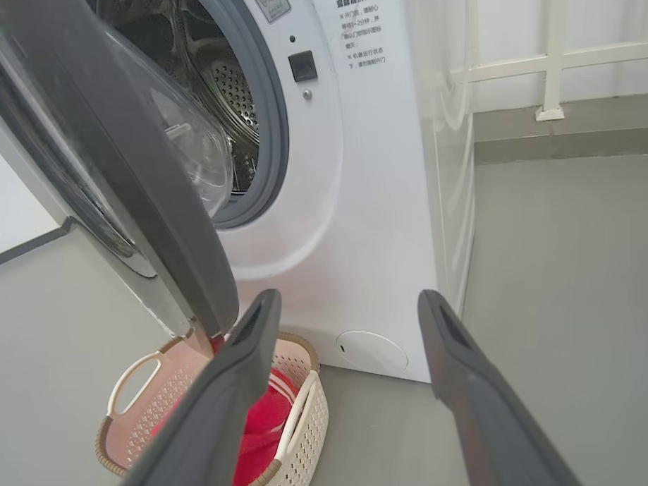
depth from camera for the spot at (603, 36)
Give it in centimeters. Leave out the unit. 74.0
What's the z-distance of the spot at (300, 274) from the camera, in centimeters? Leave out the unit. 41.4
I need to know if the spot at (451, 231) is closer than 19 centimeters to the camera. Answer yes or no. no
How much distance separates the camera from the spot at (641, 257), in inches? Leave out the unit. 21.3
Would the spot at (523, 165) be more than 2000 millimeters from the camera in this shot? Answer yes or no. no
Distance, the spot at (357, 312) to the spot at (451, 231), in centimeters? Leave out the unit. 14.8
